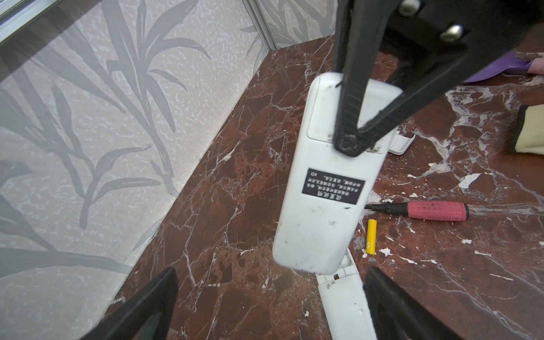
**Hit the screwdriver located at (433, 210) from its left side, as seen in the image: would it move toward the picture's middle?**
no

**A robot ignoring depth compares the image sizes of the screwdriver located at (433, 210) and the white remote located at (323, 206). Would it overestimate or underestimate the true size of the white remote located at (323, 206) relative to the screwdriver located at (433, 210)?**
overestimate

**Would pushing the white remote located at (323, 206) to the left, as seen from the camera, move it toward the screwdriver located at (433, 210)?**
no

